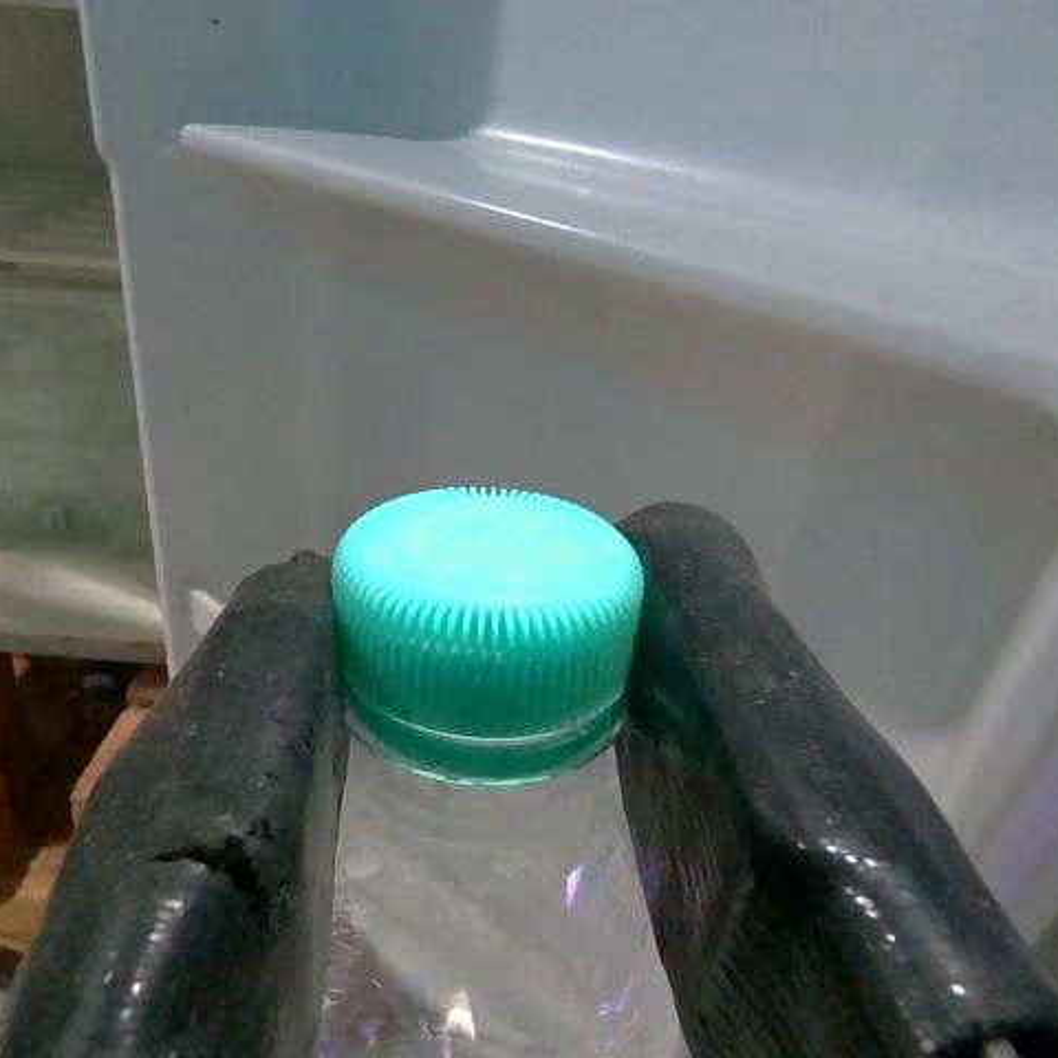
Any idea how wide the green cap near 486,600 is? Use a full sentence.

To grasp the green cap near 486,600, the gripper must open about 2.6 centimetres.

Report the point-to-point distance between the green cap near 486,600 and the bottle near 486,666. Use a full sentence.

Taking depth into account, the green cap near 486,600 and the bottle near 486,666 are 0.6 centimetres apart.

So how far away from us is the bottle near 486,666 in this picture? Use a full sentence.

Seen from the camera, the bottle near 486,666 lies at a depth of 7.4 centimetres.

